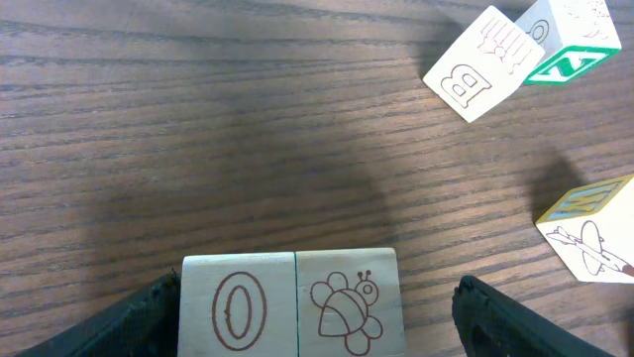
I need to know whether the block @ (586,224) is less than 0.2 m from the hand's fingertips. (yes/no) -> yes
